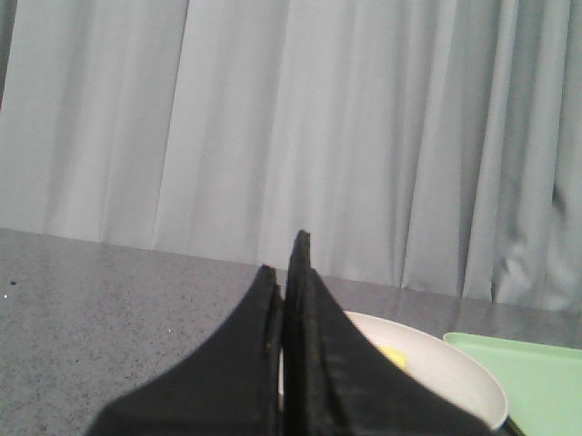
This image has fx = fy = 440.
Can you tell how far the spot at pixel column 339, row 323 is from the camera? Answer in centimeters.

9.0 cm

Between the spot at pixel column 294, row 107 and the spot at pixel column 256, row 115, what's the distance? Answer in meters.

0.066 m

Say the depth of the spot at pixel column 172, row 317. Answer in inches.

19.7 in

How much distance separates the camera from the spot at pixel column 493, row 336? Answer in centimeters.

60.7 cm

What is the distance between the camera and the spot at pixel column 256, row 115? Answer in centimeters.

77.1 cm

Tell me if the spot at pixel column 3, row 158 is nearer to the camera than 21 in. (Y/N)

N

